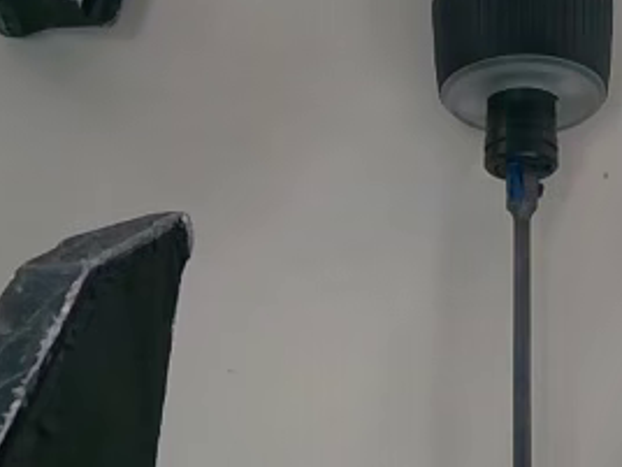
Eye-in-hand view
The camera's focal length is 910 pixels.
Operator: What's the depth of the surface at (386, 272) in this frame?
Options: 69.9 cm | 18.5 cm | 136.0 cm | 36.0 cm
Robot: 18.5 cm
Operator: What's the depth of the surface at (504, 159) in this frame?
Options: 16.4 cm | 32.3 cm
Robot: 16.4 cm
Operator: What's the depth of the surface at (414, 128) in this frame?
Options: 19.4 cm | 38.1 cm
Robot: 19.4 cm
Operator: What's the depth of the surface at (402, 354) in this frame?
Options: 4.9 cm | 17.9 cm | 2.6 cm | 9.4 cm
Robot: 17.9 cm
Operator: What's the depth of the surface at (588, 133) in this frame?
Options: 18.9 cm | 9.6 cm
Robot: 18.9 cm
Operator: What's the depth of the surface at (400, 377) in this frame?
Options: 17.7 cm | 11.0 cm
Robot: 17.7 cm
